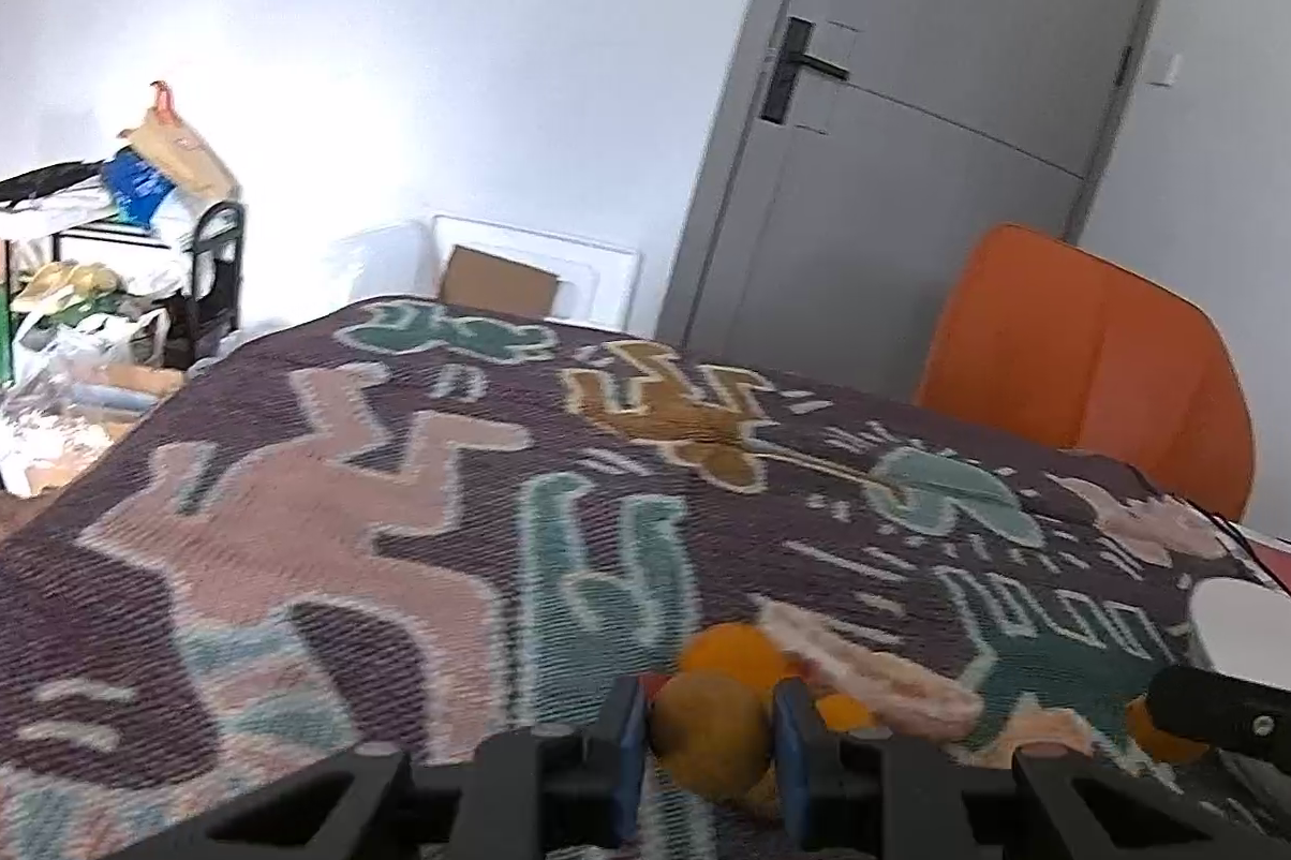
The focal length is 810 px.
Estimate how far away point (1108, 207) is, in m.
1.549
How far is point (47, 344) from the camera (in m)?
1.159
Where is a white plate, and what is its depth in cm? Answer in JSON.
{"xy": [1262, 635], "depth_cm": 36.3}
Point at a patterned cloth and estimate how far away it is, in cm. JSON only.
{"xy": [416, 523], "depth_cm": 28.2}
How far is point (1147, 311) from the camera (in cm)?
83.7
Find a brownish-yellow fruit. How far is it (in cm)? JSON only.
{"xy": [709, 731], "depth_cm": 13.2}
